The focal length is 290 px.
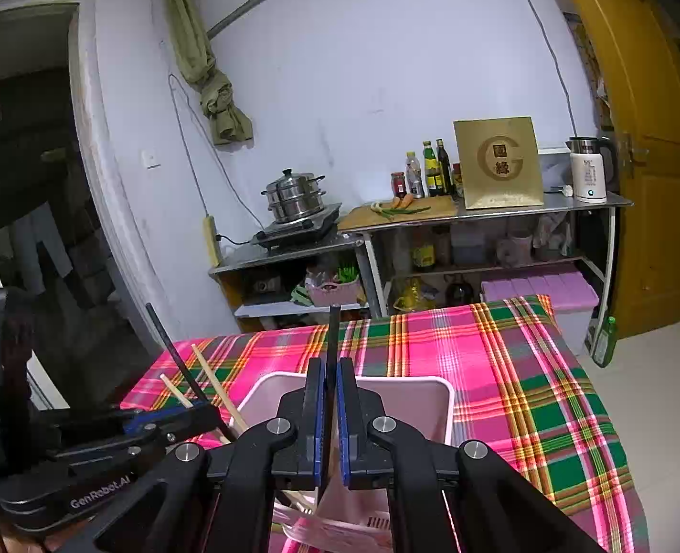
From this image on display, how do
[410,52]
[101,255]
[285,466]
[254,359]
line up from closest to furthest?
[285,466]
[254,359]
[410,52]
[101,255]

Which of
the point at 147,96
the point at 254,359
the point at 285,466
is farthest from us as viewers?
the point at 147,96

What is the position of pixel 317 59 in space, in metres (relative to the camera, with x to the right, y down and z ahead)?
(-0.097, -1.092, 1.183)

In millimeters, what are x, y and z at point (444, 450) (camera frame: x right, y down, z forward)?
(29, 47, 66)

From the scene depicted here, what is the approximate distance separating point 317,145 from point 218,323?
1.004 metres

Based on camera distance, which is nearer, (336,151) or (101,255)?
(336,151)

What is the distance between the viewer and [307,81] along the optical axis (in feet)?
4.092

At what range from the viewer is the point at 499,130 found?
760 millimetres

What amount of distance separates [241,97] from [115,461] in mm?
1724

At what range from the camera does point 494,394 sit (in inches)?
11.45

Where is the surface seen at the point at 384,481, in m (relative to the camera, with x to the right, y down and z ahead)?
(0.012, 0.051, 0.060)

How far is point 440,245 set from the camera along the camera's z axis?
51.58 inches

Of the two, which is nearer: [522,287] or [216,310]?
[522,287]

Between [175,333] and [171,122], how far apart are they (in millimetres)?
969

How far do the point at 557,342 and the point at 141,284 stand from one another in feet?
4.299

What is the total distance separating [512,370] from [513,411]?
68 mm

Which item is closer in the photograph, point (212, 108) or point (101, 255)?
point (212, 108)

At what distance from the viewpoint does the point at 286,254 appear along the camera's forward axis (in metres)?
1.123

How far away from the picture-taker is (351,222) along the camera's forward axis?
3.590ft

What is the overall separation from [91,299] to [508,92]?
12.464ft

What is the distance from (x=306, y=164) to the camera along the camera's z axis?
1.441 m

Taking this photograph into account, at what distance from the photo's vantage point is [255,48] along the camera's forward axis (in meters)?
1.203

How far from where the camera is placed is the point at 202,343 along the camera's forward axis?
0.585 meters
